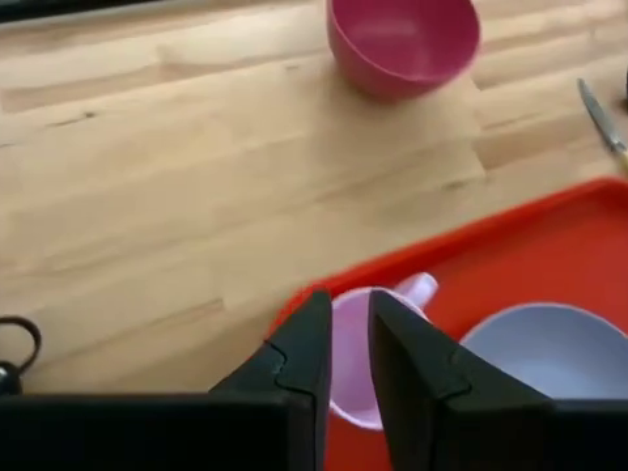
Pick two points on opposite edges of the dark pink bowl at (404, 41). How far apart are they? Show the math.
Physical size ≈ 13.7 cm
Edge pixels: (331, 49), (476, 49)
Size in the image = 476 − 331 = 145 px
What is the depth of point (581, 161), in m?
0.480
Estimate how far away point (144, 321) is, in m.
0.332
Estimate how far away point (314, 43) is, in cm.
44.7
